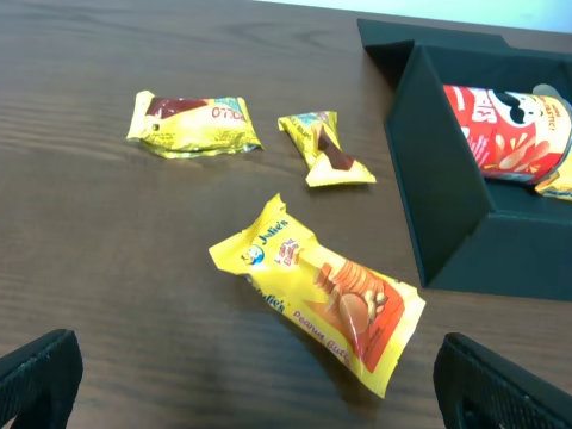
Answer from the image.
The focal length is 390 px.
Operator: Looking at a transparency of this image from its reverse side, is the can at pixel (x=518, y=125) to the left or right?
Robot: Left.
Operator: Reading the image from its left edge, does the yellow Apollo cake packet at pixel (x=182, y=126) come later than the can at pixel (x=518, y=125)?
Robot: No.
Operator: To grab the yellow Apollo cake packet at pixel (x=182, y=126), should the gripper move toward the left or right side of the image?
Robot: Left.
